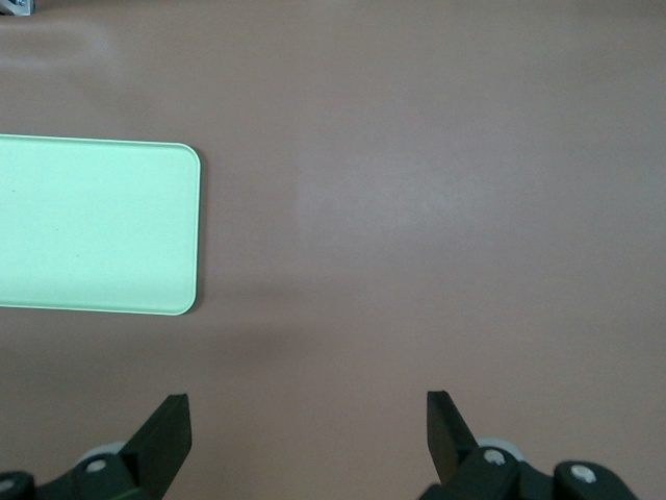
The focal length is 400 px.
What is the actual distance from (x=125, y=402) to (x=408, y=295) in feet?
1.586

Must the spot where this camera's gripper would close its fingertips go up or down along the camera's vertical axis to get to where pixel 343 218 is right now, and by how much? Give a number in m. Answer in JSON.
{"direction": "up", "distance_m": 0.112}

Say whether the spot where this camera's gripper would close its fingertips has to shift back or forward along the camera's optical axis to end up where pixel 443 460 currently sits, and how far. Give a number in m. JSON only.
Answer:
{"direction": "back", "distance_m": 0.038}

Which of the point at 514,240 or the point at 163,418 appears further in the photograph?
the point at 514,240

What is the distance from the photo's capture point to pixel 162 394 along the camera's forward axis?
0.640 metres

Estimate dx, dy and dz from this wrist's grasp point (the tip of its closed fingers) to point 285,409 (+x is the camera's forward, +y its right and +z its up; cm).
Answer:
(47.7, -6.9, -19.3)

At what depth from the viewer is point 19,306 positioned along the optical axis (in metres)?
0.632

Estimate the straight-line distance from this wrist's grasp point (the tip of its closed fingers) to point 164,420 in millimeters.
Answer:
57

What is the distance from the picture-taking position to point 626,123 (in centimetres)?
61.9

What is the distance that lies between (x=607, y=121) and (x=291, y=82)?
0.492 meters

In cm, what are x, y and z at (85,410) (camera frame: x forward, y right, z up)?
(64.1, -40.1, -25.6)

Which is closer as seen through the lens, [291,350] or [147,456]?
[147,456]

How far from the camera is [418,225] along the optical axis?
0.627 meters

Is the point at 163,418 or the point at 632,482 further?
the point at 632,482

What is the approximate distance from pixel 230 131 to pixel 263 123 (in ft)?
0.174

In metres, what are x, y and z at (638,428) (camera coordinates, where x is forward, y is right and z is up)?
(0.642, 0.487, -0.285)

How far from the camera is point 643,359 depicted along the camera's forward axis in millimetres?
637

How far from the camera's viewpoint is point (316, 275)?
63.1 cm

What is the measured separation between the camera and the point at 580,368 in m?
0.638

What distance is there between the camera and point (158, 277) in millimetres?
628

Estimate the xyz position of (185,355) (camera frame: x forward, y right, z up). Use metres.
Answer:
(0.637, -0.238, -0.165)

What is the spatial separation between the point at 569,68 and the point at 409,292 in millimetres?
425

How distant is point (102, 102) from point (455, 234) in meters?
0.585

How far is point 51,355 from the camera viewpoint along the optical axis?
25.07 inches

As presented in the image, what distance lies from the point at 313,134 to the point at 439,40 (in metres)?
0.242
